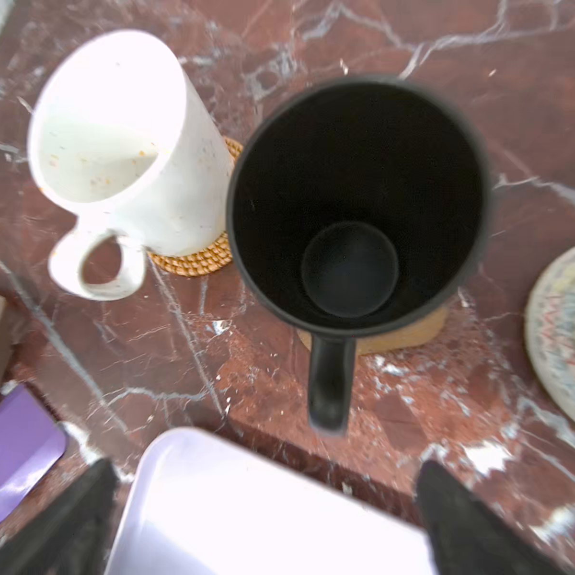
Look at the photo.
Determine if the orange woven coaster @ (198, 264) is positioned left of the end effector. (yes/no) yes
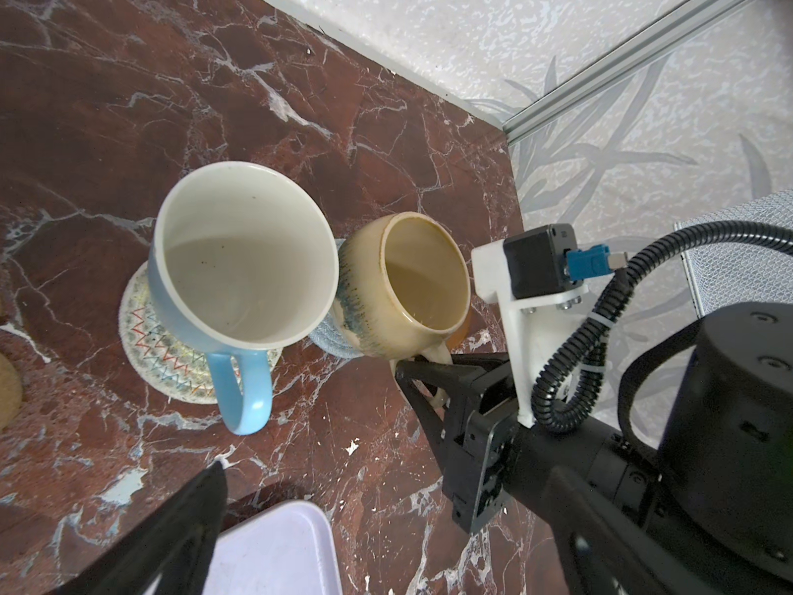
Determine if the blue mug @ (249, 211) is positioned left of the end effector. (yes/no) yes
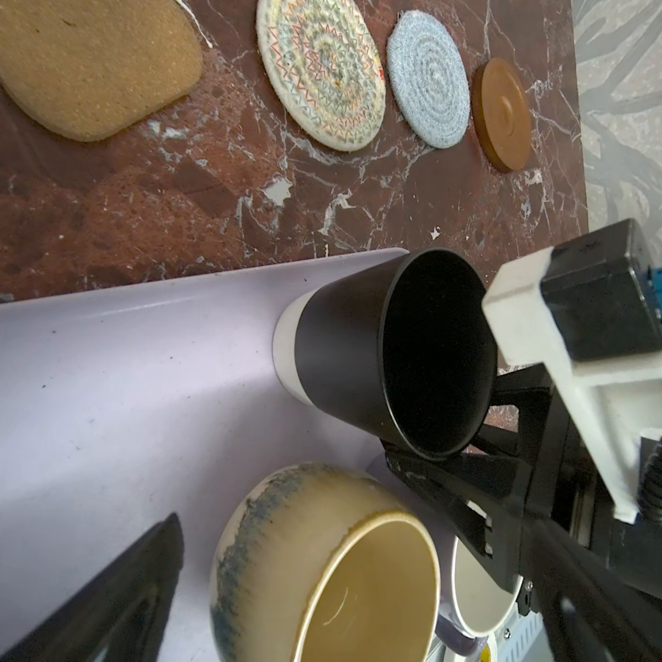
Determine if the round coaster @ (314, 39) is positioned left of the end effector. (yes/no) yes
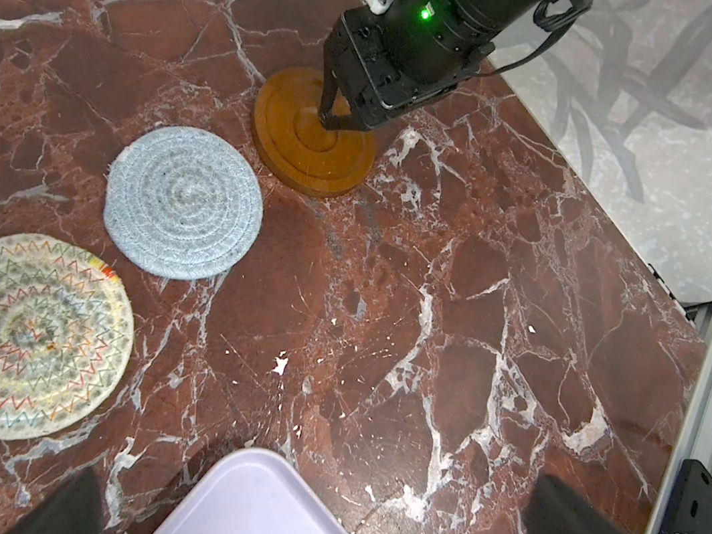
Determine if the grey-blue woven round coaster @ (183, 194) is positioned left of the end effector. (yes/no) yes
